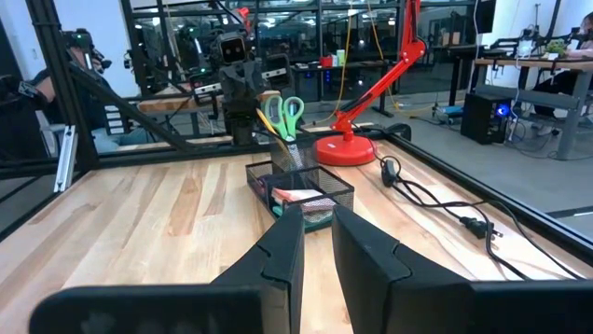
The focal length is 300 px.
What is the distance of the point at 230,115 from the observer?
0.717 meters

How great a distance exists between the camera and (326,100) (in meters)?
4.643

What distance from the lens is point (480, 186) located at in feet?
1.593

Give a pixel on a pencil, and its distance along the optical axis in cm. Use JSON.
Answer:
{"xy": [265, 121], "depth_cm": 55.2}

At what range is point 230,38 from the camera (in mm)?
553

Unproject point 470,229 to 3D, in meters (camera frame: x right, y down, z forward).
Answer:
(0.229, 0.081, 0.397)

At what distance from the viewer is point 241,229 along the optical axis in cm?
43.6

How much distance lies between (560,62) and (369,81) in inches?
99.56

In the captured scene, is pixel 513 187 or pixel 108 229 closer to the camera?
pixel 108 229

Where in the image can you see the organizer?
(301,188)

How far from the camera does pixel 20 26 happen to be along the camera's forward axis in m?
3.109

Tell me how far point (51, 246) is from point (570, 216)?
2369 mm

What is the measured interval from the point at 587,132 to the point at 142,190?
13.466 ft

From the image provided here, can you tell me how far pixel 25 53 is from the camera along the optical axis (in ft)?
10.385

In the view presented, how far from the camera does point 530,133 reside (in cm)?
310.9

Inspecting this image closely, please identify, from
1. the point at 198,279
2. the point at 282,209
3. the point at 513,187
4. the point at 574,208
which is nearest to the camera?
the point at 198,279

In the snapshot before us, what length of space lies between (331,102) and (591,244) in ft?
14.691

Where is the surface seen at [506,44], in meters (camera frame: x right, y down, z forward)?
(2.279, -1.329, 3.245)

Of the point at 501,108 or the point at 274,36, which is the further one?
the point at 274,36
